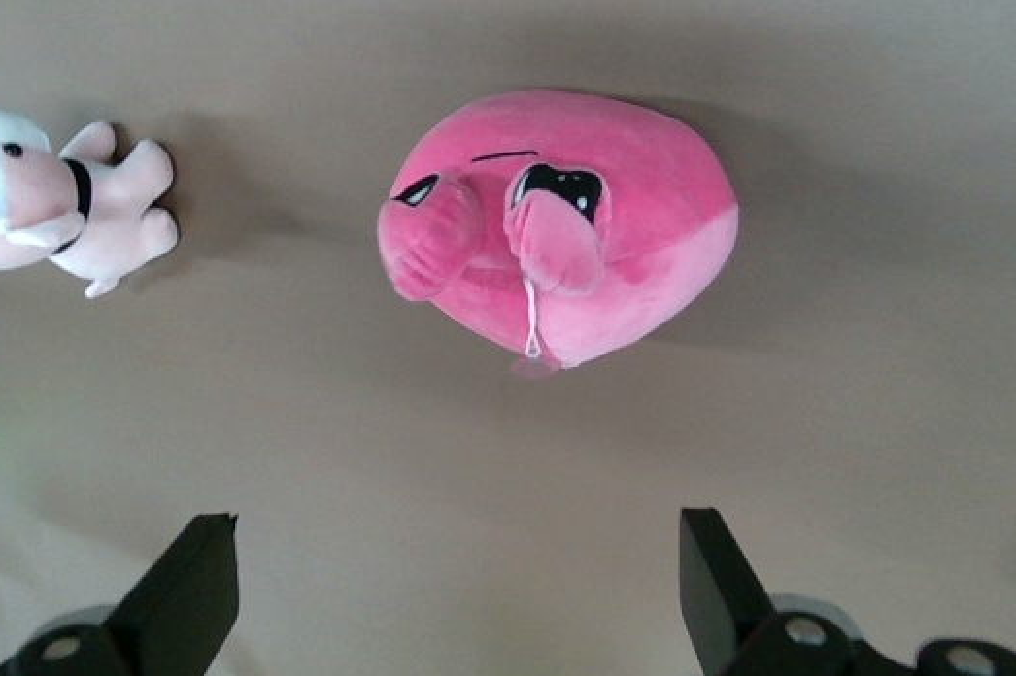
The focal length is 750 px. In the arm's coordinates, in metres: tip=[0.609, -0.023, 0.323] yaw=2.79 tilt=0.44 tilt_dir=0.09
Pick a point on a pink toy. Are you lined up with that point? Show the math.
Pink toy: pixel (562, 218)
Where the gripper would land: (654, 257)
Gap right in the picture: about -0.025 m
Gap up in the picture: about 0.031 m
Picture right, in the arm's axes = (cos(yaw), sin(yaw)) = (cos(2.79), sin(2.79)) = (-0.939, 0.344)
Picture up, in the arm's axes = (-sin(yaw), cos(yaw)) = (-0.344, -0.939)
Move = gap right * picture right + gap up * picture up = -0.025 * (-0.939, 0.344) + 0.031 * (-0.344, -0.939) = (0.013, -0.038) m
Goal = tip + move = (0.609, -0.023) + (0.013, -0.038) = (0.622, -0.061) m
Distance to move = sqrt(0.013^2 + (-0.038)^2) = 0.040 m
Lined up (within 0.02 m)? 0.040 >= 0.02, so no
